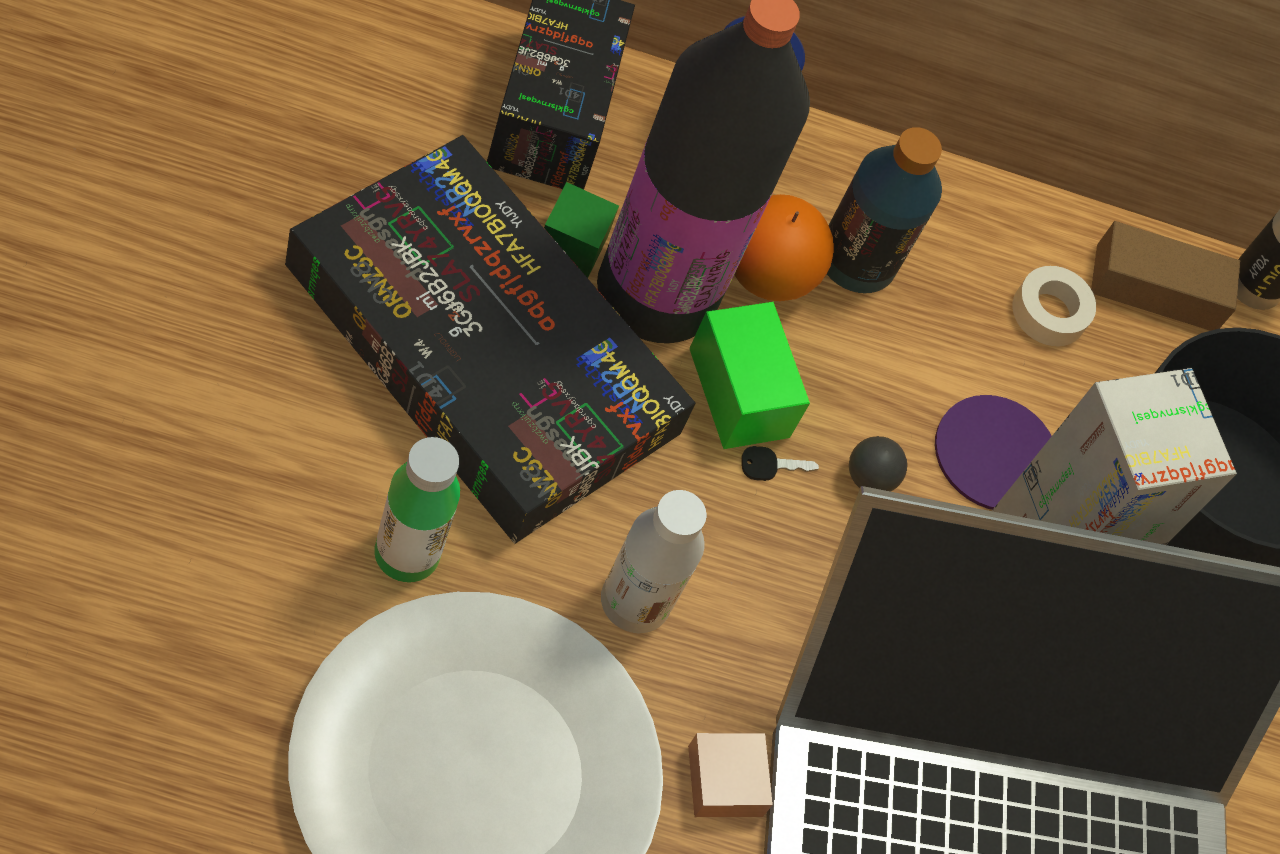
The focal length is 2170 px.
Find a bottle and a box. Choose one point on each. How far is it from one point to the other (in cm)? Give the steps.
Bottle: at (419, 511), depth ≈ 130.5 cm
Box: at (748, 375), depth ≈ 145.6 cm
Gap across the image ≈ 22.2 cm
Depth gap = 145.6 - 130.5 = 15.1 cm
Straight-line distance = sqrt(gap across the image^2 + depth gap^2) = sqrt(22.2^2 + 15.1^2) = 26.8 cm
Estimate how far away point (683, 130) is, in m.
1.32
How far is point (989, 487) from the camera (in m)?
1.51
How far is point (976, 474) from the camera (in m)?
1.51
